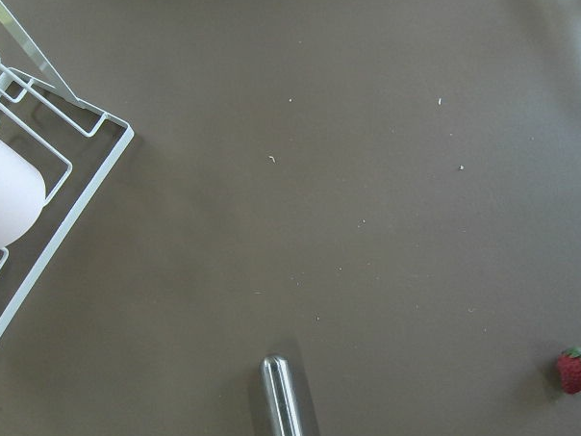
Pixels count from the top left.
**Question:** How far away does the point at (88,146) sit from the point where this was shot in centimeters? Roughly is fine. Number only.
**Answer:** 41

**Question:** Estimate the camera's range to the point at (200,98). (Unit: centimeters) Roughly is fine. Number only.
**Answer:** 43

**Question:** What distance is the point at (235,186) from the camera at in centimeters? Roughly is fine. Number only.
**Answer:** 40

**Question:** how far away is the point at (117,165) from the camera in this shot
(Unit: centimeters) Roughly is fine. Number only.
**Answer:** 40

